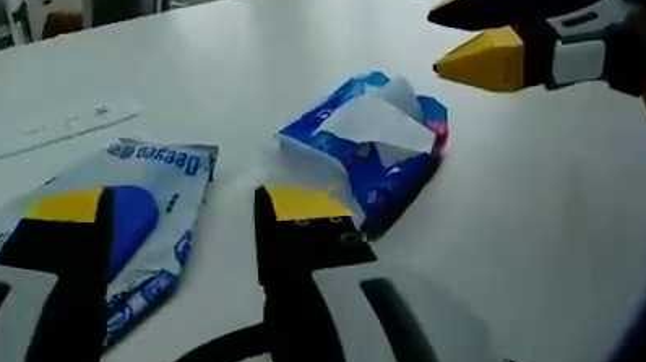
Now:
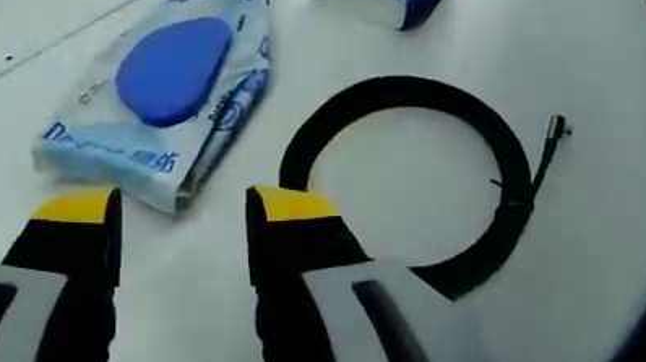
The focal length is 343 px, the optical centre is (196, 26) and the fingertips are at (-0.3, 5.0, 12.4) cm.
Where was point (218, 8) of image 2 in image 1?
[152, 179]
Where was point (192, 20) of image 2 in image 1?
[120, 186]
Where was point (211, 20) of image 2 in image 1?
[141, 192]
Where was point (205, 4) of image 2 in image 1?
[141, 169]
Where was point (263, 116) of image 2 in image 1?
[152, 327]
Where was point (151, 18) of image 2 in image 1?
[84, 169]
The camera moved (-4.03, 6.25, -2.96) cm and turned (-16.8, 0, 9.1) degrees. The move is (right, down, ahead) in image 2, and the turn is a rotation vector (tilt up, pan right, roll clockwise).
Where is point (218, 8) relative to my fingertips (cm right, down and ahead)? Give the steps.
Same point in image 1: (152, 179)
Lens distortion: too large to triangulate
Depth by eye ≈ 30.0 cm
Right of the camera = (x - centre x) * depth / focal length = (218 - 196) * 30.0 / 343 = 1.9 cm
Down from the camera = (y - centre y) * depth / focal length = (8 - 26) * 30.0 / 343 = -1.6 cm
Offset = (right, down, depth) - fingertips = (1.9, -1.6, 30.0) - (-0.3, 5.0, 12.4) = (2.2, -6.6, 17.6) cm
Would the fingertips close on that exact spot? no
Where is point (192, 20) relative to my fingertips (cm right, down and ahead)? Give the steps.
Same point in image 1: (120, 186)
Lens distortion: too large to triangulate
Depth by eye ≈ 29.0 cm
Right of the camera = (x - centre x) * depth / focal length = (192 - 196) * 29.0 / 343 = -0.3 cm
Down from the camera = (y - centre y) * depth / focal length = (20 - 26) * 29.0 / 343 = -0.5 cm
Offset = (right, down, depth) - fingertips = (-0.3, -0.5, 29.0) - (-0.3, 5.0, 12.4) = (0.0, -5.5, 16.6) cm
Would the fingertips close on that exact spot? no
